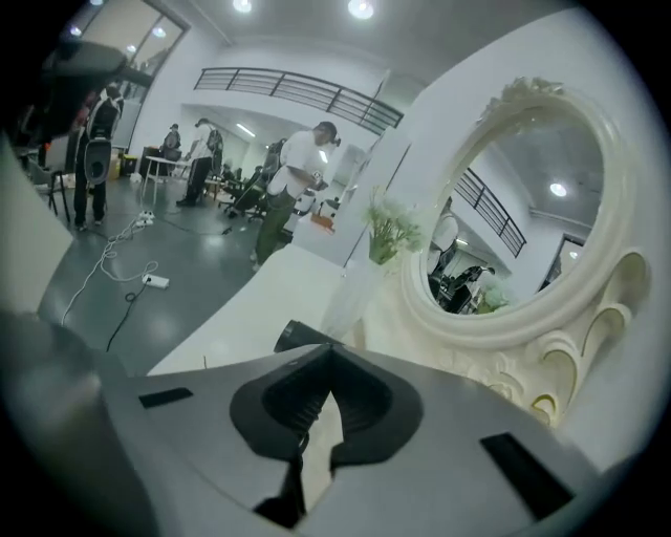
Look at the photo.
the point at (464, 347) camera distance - 181 millimetres
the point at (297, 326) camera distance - 238 millimetres
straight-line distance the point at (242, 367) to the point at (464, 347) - 280 millimetres
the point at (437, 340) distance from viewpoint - 232 millimetres
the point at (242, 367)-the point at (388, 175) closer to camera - the point at (242, 367)
